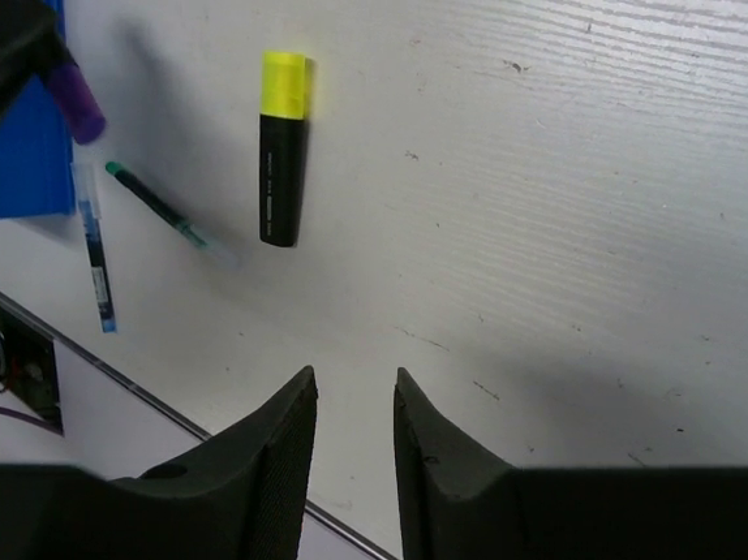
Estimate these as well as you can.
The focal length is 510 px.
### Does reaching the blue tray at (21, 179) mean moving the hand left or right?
Left.

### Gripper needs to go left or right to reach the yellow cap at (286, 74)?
Left.

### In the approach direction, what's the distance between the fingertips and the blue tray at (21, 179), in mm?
About 244mm.

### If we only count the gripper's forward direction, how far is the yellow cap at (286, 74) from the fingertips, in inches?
About 7.4in.

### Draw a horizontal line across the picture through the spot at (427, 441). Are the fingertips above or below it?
Above.

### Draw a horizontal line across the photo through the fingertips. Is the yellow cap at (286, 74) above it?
Yes.

